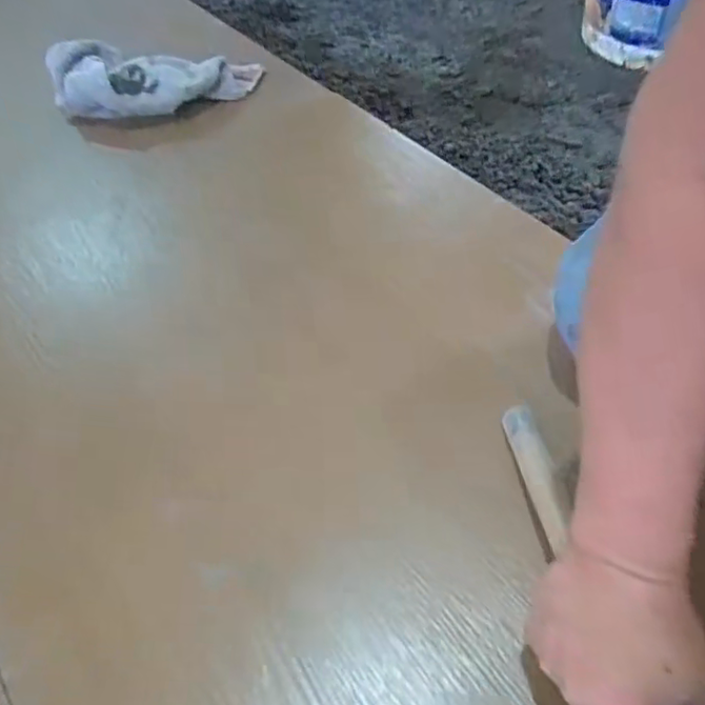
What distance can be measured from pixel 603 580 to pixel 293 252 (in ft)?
1.44

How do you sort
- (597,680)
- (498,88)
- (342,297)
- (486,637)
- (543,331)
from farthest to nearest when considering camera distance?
1. (498,88)
2. (342,297)
3. (543,331)
4. (486,637)
5. (597,680)

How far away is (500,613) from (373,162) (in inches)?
19.94

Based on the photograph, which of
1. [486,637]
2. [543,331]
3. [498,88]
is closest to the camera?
[486,637]

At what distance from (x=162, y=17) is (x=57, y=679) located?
1.05 meters

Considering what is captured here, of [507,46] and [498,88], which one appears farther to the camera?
[507,46]

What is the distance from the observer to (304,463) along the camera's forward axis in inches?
19.36

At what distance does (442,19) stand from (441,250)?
674 millimetres

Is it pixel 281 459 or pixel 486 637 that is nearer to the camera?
pixel 486 637

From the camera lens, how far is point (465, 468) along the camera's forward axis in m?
0.48

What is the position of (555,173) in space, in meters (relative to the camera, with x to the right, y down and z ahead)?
(0.234, -0.208, 0.719)

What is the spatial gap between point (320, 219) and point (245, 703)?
0.46m

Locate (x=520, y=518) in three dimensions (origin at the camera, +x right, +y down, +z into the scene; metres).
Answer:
(0.122, 0.120, 0.452)

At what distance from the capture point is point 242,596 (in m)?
0.44

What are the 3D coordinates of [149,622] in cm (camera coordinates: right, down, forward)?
(-13.8, 18.4, 42.3)

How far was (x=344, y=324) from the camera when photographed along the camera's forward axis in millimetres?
599

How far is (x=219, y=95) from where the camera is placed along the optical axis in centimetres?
83.0

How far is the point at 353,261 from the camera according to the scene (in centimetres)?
64.6

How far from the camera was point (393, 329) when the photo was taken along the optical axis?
0.59m

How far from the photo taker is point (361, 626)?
0.43 meters

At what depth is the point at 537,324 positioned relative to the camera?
56.9cm

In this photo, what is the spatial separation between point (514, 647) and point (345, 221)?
444 millimetres

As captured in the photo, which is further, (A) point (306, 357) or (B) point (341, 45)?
(B) point (341, 45)
